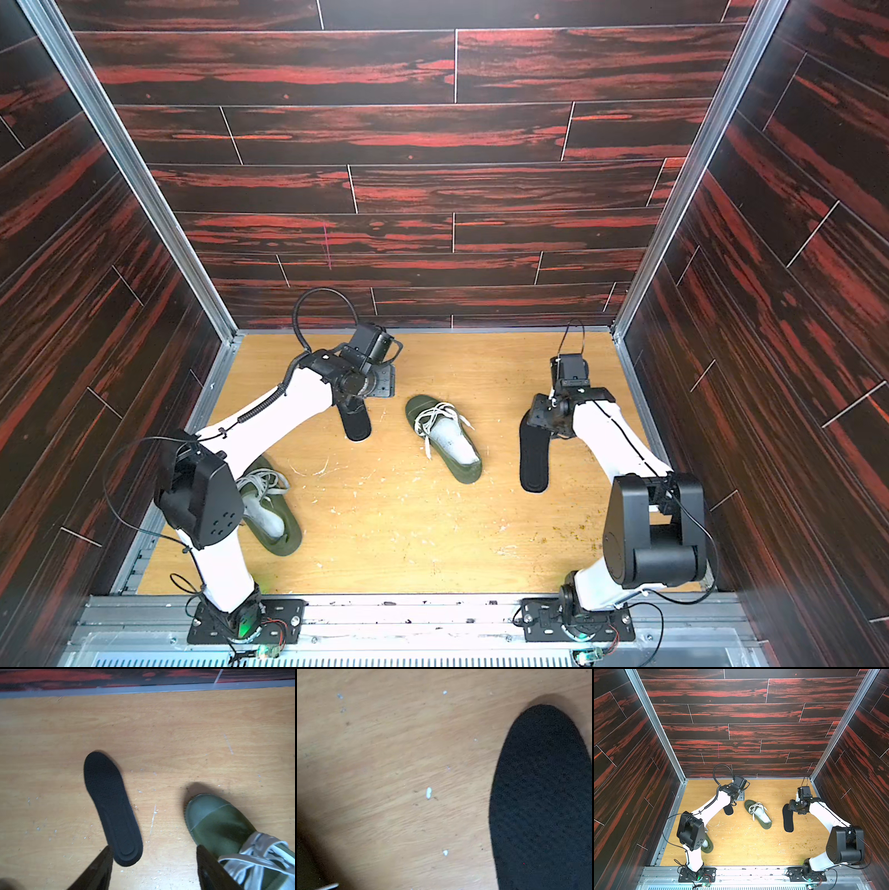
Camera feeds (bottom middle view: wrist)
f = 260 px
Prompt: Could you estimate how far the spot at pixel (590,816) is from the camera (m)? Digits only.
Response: 0.160

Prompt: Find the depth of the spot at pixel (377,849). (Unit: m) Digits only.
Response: 0.243

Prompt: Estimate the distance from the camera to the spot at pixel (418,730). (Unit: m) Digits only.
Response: 0.223

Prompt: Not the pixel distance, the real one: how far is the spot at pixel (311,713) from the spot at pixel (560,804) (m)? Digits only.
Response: 0.221

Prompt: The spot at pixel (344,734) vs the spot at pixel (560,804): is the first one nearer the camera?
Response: No.

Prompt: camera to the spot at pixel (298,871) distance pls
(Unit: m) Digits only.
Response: 0.240

